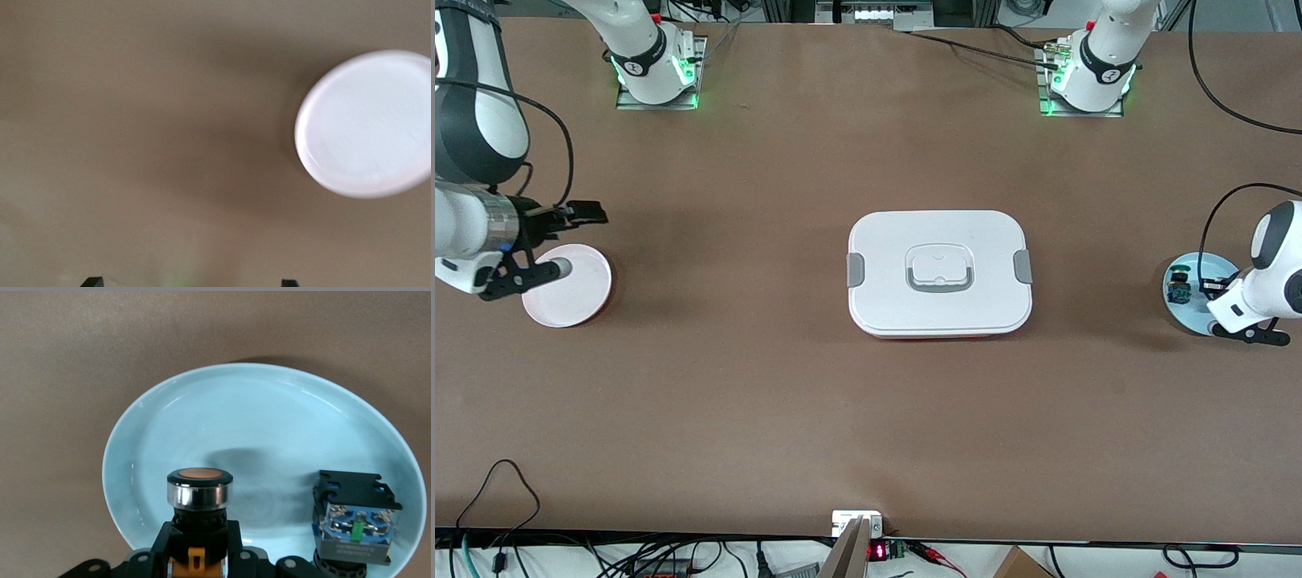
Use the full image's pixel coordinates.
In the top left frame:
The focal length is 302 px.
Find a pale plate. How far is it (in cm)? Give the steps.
Location: (380, 121)
Edge pixels: (377, 51), (377, 197)
Apparent size = 197 - 51 = 146 px
Physical size ≈ 19.0 cm
Distance from the camera = focal length × physical size / apparent size = 302 × 19.0 / 146 = 39.3 cm
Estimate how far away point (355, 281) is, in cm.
52.1
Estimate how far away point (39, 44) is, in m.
0.399
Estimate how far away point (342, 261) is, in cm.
50.3
